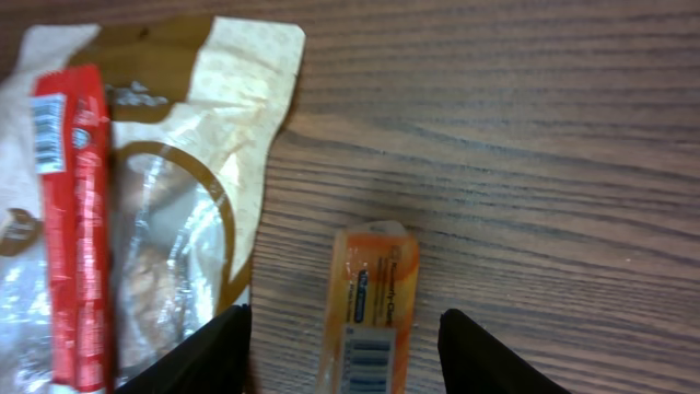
The actual distance between the point at (539, 227) and the point at (306, 143) is close to 10.6 centimetres.
Looking through the camera, the point at (111, 337) is about 13.6 centimetres away.
The depth of the point at (61, 282) is 13.6 centimetres.
As the crow flies, the point at (687, 129) to the point at (111, 337) is 24.1 centimetres.
In camera coordinates, the point at (241, 153) has a depth of 15.6 centimetres.
